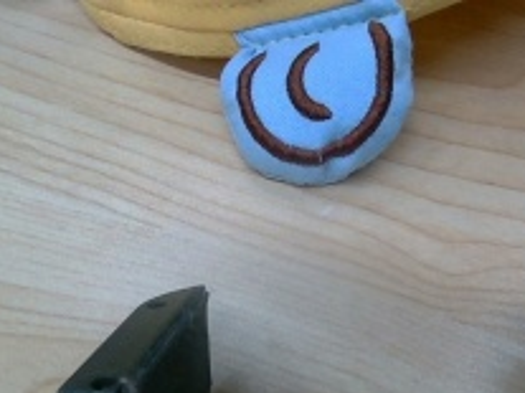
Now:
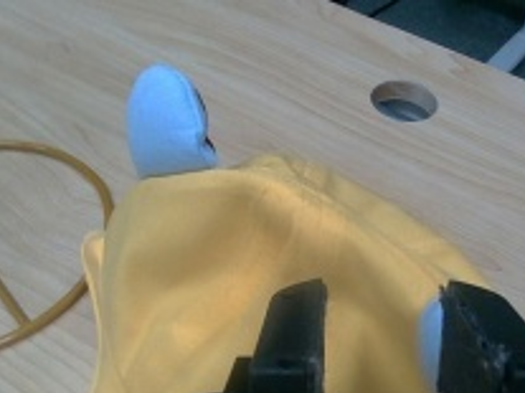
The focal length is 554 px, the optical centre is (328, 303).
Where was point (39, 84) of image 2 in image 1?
out of view
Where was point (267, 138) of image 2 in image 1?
out of view
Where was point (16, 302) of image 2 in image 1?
out of view
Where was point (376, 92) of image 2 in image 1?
out of view
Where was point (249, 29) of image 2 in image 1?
out of view
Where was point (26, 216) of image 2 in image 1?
out of view
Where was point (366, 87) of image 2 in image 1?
out of view
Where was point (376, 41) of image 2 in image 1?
out of view
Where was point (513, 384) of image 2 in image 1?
on the gripper
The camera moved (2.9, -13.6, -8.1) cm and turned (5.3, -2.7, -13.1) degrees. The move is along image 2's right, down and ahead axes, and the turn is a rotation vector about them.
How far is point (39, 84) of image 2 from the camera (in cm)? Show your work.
Same point in image 1: out of view, so can't triangulate
Depth by eye: about 38.8 cm
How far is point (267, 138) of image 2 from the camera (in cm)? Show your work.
Same point in image 1: out of view, so can't triangulate
Depth by eye: about 37.3 cm
